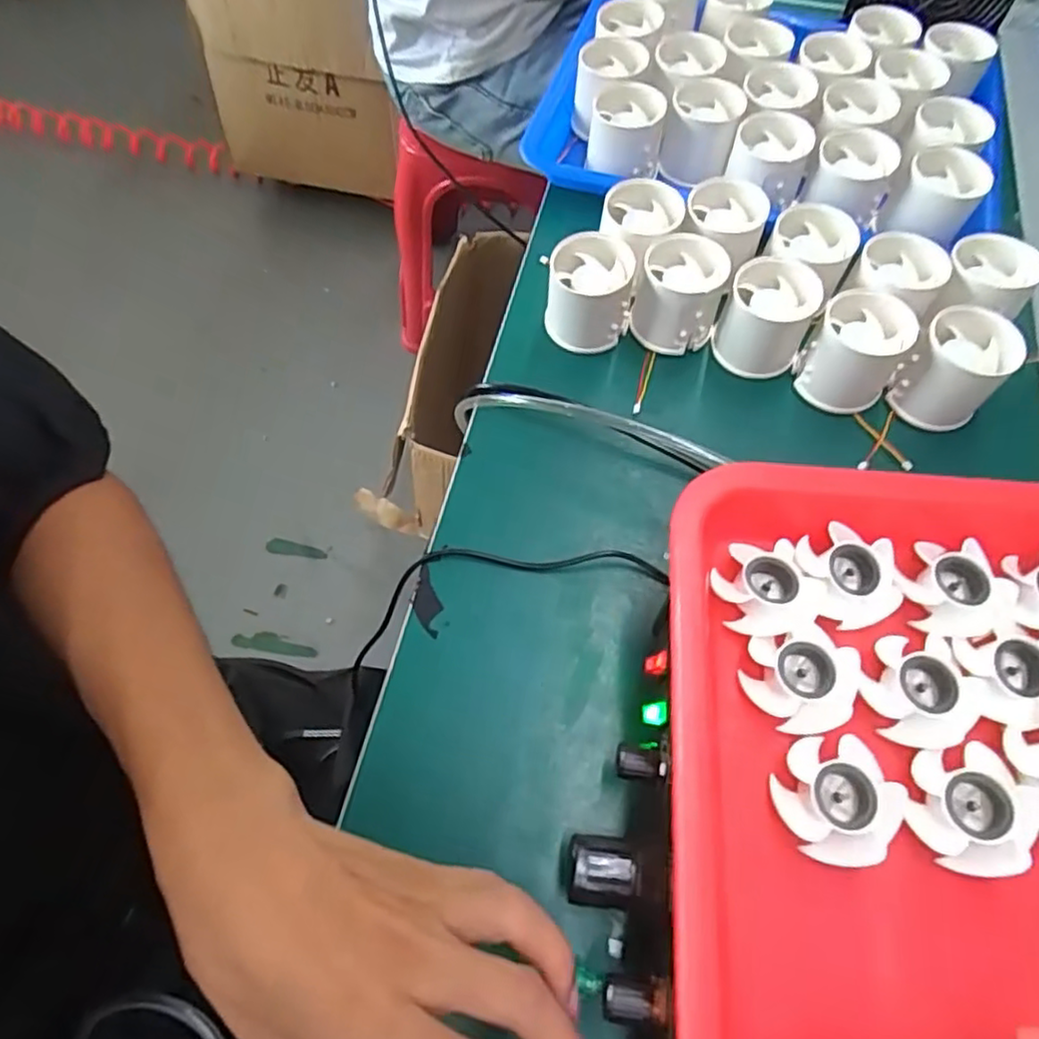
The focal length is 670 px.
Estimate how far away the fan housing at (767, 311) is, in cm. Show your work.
Endpoints: (790, 259), (745, 378)
Real span ≈ 8.1 cm
Span in the image = √((790 − 745)² + (378 − 259)²) = 127 px
Depth = focal length × real span / span in the image = 670 × 8.1 / 127 = 42.7 cm
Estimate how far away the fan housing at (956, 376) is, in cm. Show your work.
Endpoints: (1004, 317), (901, 420)
Real span ≈ 8.7 cm
Span in the image = √((1004 − 901)² + (420 − 317)²) = 146 px
Depth = focal length × real span / span in the image = 670 × 8.7 / 146 = 39.9 cm
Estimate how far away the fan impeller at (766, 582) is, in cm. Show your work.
Endpoints: (709, 587), (824, 587)
Real span ≈ 4.9 cm
Span in the image = 824 − 709 = 115 px
Depth = focal length × real span / span in the image = 670 × 4.9 / 115 = 28.5 cm
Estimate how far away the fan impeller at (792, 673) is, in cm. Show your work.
Endpoints: (737, 678), (861, 678)
Real span ≈ 5.0 cm
Span in the image = 861 − 737 = 124 px
Depth = focal length × real span / span in the image = 670 × 5.0 / 124 = 27.0 cm
